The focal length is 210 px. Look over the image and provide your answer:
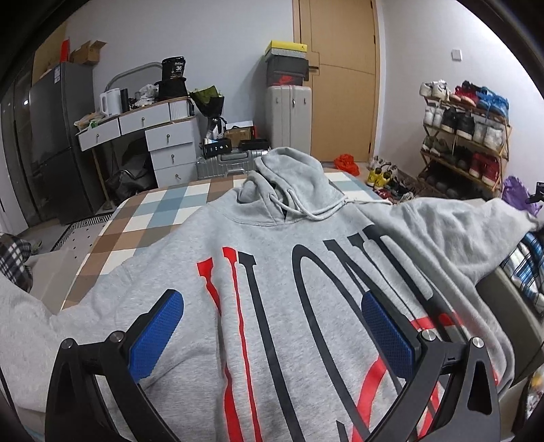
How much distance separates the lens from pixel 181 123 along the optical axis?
1.070m

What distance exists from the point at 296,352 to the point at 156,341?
13.3 centimetres

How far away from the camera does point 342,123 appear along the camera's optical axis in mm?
1608

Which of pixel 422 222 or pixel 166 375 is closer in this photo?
pixel 166 375

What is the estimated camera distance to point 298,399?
0.130 metres

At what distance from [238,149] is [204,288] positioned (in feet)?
3.486

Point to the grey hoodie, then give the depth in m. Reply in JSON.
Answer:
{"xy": [272, 272], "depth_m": 0.236}

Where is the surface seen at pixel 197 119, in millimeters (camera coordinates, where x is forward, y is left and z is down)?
(1249, 527, -798)

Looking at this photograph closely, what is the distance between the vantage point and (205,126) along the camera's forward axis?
1.348 metres

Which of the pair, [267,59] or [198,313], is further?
[267,59]

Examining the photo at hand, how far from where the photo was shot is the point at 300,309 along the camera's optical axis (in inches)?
7.90

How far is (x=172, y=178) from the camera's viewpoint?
1.260m

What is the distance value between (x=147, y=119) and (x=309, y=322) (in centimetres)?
137.5

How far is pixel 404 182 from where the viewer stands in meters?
1.334

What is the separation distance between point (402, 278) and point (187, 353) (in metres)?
0.247

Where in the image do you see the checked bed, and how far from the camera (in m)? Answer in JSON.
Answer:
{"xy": [142, 217], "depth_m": 0.379}

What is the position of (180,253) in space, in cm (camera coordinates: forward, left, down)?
(24.7, 11.7, 2.5)

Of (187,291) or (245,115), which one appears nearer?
(187,291)

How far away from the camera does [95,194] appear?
3.920 ft
